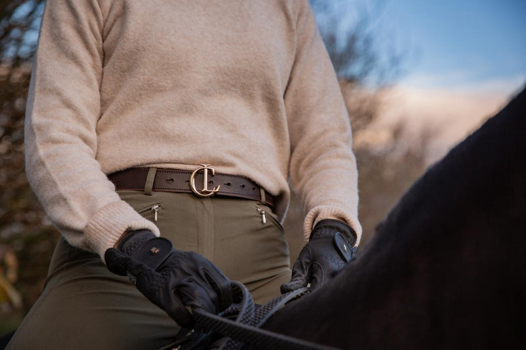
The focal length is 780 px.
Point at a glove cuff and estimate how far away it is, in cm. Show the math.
Pixel: (333, 229)
Endpoints: (314, 227), (356, 234)
Size in pixels = √((356 - 314)² + (234 - 227)²) = 43 px
Real size ≈ 6.7 cm
Distance from the camera = focal length × real size / size in pixels = 780 × 6.7 / 43 = 121.5 cm
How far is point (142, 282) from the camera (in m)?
1.02
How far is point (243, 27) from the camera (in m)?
1.36
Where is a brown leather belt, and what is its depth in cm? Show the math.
Pixel: (184, 183)
Endpoints: (108, 175), (273, 197)
Size in pixels = √((273 - 108)² + (197 - 175)²) = 166 px
Real size ≈ 26.9 cm
Distance from the camera = focal length × real size / size in pixels = 780 × 26.9 / 166 = 126.4 cm
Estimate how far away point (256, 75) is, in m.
1.34
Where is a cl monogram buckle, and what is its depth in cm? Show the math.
Pixel: (204, 182)
Endpoints: (202, 164), (204, 196)
Size in pixels = √((204 - 202)² + (196 - 164)²) = 32 px
Real size ≈ 5.2 cm
Distance from the camera = focal length × real size / size in pixels = 780 × 5.2 / 32 = 126.8 cm
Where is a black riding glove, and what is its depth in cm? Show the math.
Pixel: (170, 276)
Endpoints: (110, 248), (229, 305)
Size in pixels = √((229 - 110)² + (305 - 248)²) = 132 px
Real size ≈ 17.2 cm
Distance from the camera = focal length × real size / size in pixels = 780 × 17.2 / 132 = 101.6 cm
